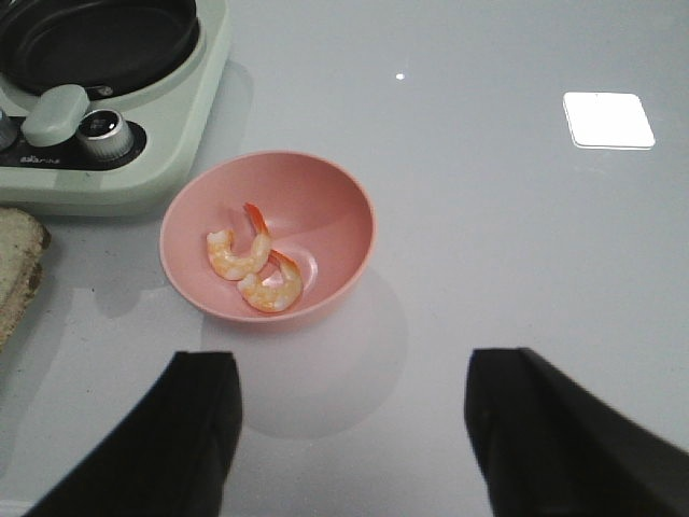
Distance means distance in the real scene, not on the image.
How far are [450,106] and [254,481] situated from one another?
13.92 inches

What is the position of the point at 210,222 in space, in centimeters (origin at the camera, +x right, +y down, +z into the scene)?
(-9.6, -1.7, 36.7)

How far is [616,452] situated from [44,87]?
44.9 centimetres

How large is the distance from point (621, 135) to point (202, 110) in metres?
0.352

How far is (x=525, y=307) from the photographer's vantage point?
360 millimetres

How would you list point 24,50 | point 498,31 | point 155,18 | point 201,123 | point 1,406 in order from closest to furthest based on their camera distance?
point 1,406, point 201,123, point 24,50, point 155,18, point 498,31

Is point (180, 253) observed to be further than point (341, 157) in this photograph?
No

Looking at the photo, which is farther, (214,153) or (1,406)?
(214,153)

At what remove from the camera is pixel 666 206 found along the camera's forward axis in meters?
0.409

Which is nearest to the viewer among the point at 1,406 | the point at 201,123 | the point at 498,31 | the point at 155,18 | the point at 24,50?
the point at 1,406

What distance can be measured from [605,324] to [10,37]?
1.691 ft

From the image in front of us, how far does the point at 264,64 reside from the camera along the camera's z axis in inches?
20.83

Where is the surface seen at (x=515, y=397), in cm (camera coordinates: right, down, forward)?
(2.8, 2.5, 8.9)

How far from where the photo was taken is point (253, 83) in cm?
51.1

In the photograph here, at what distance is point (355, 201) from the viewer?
35.6 centimetres

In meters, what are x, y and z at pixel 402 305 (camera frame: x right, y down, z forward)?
(0.037, 0.040, 0.363)

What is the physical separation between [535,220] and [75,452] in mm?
346

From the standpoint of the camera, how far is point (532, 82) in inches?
19.80

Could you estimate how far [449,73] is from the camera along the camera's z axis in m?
0.513

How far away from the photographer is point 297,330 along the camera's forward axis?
0.355m

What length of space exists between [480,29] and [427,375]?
1.286 feet

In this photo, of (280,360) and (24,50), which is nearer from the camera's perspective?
(280,360)

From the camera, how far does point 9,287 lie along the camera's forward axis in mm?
331
